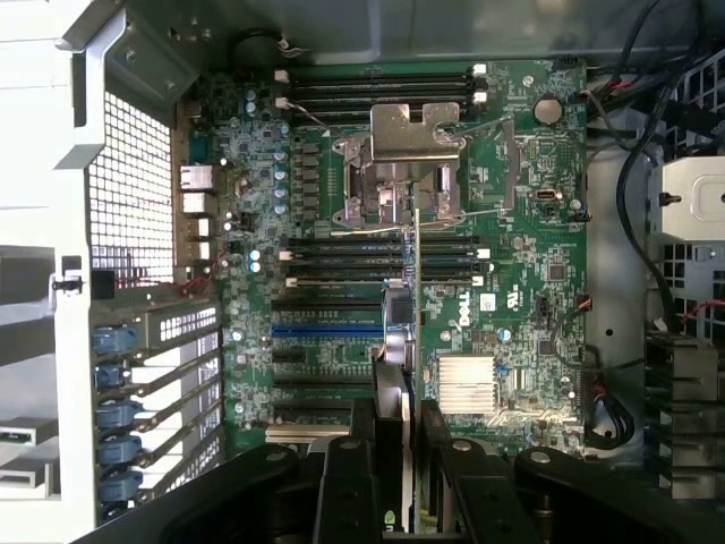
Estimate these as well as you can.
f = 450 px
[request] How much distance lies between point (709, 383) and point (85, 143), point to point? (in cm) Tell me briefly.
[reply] Point (85, 143) lies at a distance from point (709, 383) of about 37cm.
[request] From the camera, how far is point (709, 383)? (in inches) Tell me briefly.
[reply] Looking through the camera, point (709, 383) is about 10in away.
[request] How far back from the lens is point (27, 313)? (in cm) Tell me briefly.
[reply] From the viewpoint of this photo, point (27, 313) is 38cm away.
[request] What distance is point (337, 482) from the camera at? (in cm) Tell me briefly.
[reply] The camera sees point (337, 482) at a depth of 9cm.
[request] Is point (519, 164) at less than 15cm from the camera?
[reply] No
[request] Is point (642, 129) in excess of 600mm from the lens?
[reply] No
